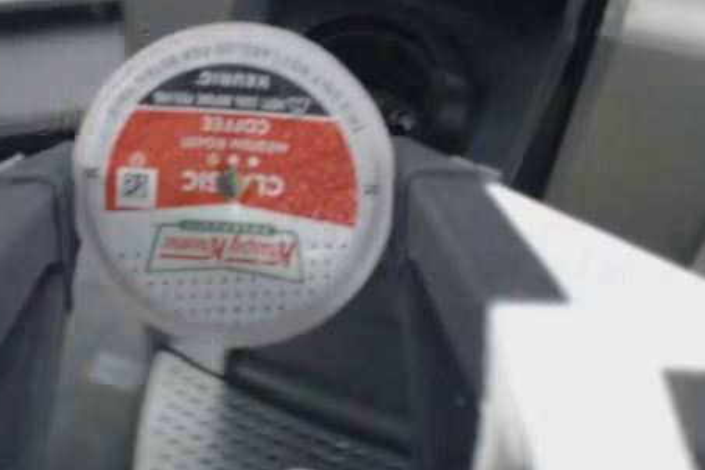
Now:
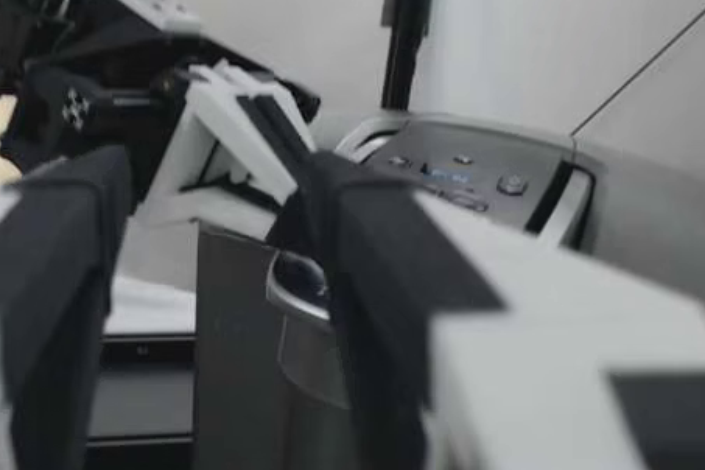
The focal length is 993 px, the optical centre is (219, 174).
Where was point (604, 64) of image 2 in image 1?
out of view
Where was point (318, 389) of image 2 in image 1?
hidden
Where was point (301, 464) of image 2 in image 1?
hidden
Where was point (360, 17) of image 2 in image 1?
out of view
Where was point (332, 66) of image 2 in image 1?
out of view
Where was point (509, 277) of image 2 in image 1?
on the gripper
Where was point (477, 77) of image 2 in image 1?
out of view
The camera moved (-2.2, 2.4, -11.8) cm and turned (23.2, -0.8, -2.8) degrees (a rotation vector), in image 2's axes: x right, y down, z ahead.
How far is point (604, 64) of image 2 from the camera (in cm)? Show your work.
Same point in image 1: out of view, so can't triangulate
Estimated depth ≈ 79.5 cm
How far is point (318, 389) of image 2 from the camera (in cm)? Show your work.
Same point in image 1: hidden, so can't triangulate
Estimated depth ≈ 39.7 cm
